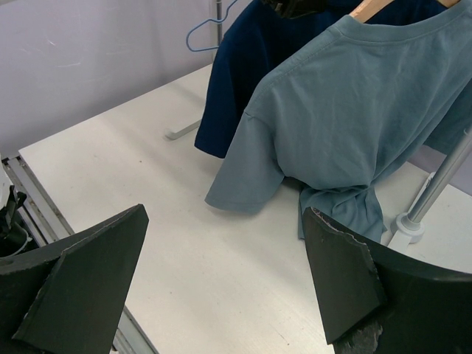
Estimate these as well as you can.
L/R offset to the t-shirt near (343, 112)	Right: 7 in
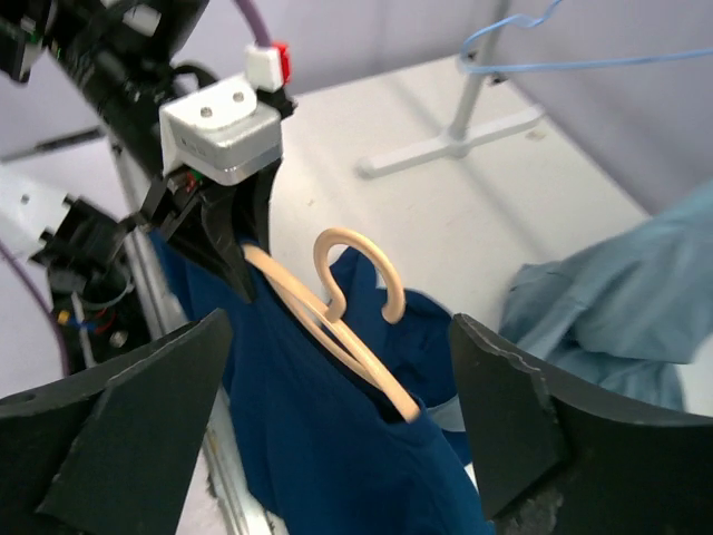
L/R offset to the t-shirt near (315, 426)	Left: 1 in
